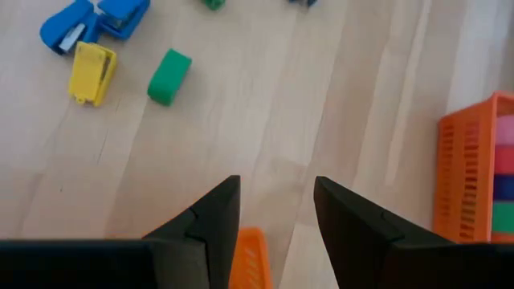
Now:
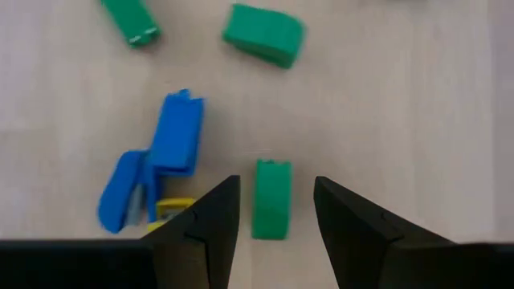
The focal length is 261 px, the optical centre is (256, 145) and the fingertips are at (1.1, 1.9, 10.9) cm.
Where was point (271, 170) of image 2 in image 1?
[174, 59]
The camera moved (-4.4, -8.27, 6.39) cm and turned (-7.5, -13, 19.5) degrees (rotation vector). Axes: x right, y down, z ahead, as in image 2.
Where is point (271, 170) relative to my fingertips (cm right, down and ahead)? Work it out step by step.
In image 1: (174, 59)
Lens distortion: small
Corrected for the turn = (174, 59) rotated by (7.5, 13, -19.5) degrees = (203, 49)
Parallax in y = 49 − 170 = -121 px
Pixels from centre = 49 − 145 = -96 px
Depth = (focal length × move down − pixels from centre × move ahead) ÷ parallax = (261 × (-8.27) − (-96) × 6.39) ÷ (-121) = (-2158.47 − (-613.44)) ÷ (-121) = -1545.03 ÷ (-121) = 12.8 cm
Right of the camera = (x − centre x) × depth ÷ focal length = (271 − 256) × 12.8 ÷ 261 = 0.7 cm
Down from the camera = (y − centre y) × depth ÷ focal length = (170 − 145) × 12.8 ÷ 261 = 1.2 cm
Offset = (right, down, depth) − fingertips = (0.7, 1.2, 12.8) − (1.1, 1.9, 10.9) = (-0.4, -0.7, 1.9) cm
Would closing now pinch that exact spot? no
